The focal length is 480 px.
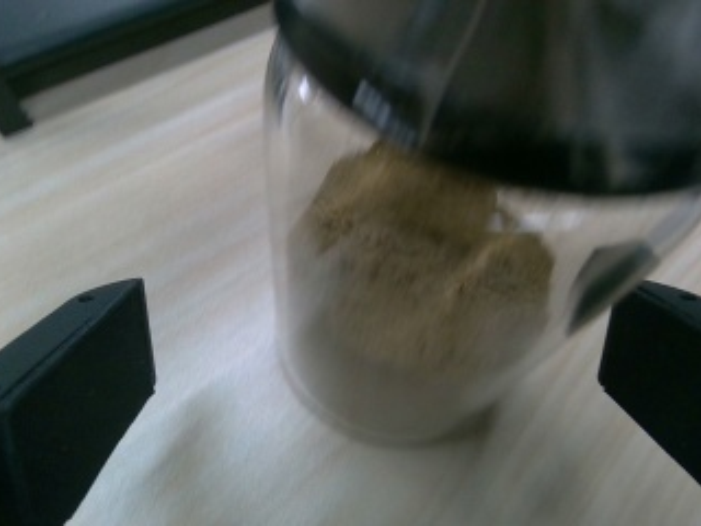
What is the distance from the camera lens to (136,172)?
0.17 meters

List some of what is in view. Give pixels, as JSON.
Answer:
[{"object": "jar", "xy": [412, 286]}]

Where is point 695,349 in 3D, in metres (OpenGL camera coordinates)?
(0.053, -0.013, -0.075)

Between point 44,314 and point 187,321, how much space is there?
42 mm

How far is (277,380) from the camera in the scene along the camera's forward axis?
13.0cm

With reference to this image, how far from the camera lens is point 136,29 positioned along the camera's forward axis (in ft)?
0.67

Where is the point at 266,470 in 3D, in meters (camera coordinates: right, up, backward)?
(-0.021, -0.052, -0.117)

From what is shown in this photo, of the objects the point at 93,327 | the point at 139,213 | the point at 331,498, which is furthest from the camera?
the point at 139,213

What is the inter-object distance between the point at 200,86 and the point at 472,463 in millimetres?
172

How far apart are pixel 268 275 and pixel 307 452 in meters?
0.06

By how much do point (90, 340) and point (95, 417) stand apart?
13 millimetres

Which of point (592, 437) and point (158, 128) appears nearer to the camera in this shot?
point (592, 437)

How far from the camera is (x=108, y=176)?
0.543 ft

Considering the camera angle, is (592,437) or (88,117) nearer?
(592,437)

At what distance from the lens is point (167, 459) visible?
0.382 ft

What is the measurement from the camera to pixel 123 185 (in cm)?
16.4

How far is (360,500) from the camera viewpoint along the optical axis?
0.380 feet

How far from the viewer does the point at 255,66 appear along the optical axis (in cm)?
20.5
